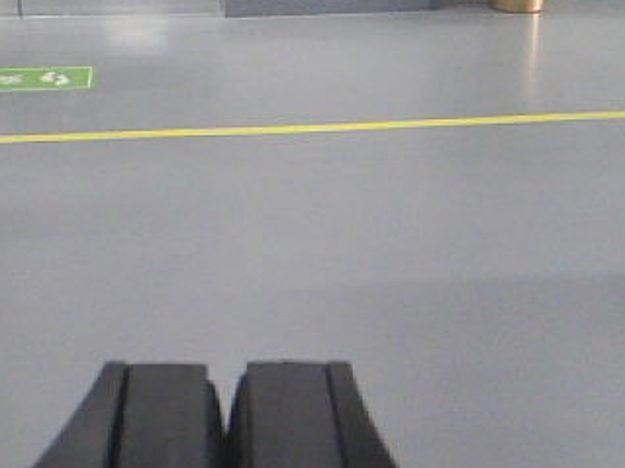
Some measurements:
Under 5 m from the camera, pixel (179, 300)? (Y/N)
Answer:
Y
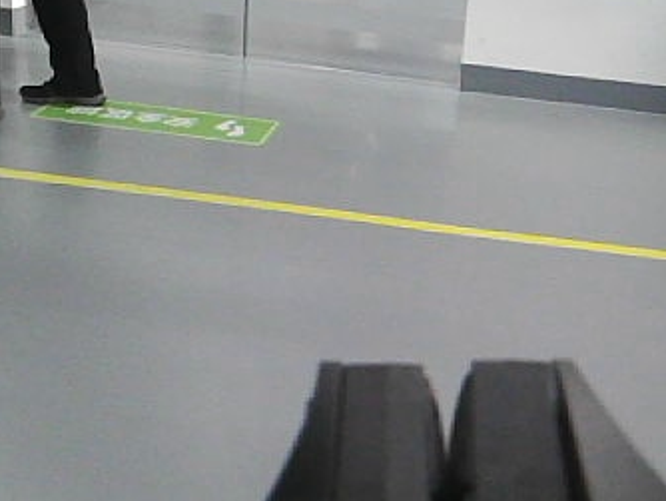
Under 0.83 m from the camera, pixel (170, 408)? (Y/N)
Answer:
N
